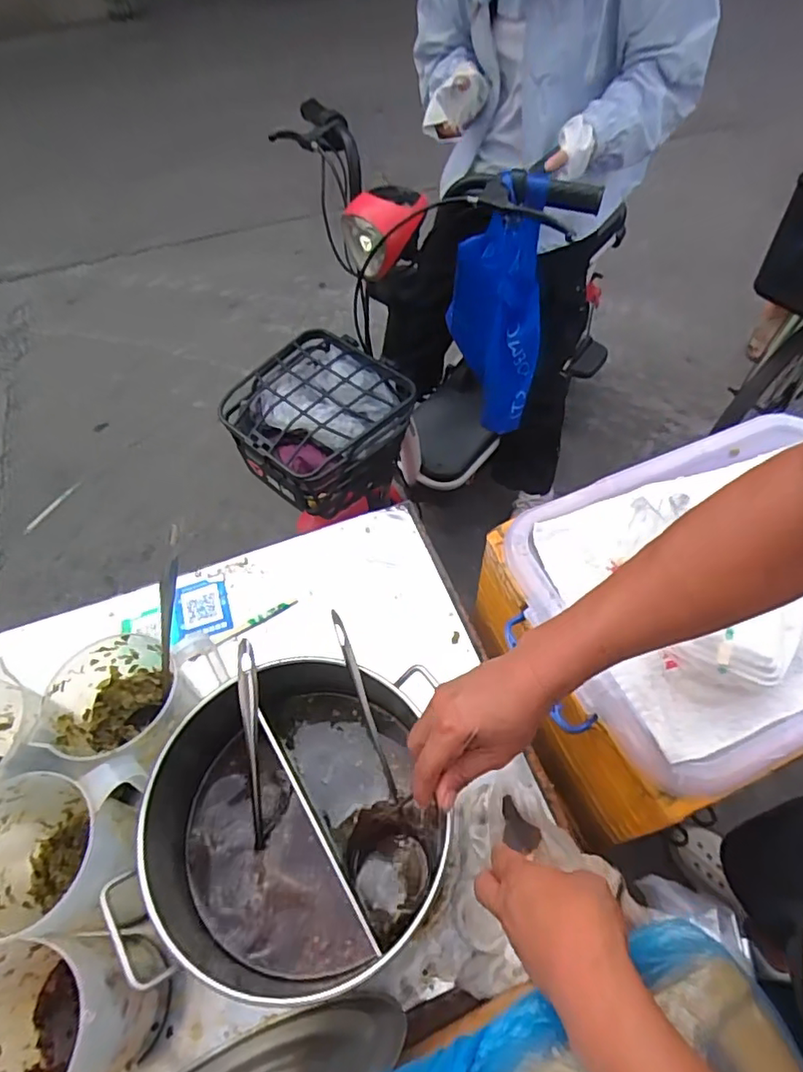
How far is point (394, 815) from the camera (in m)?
0.596
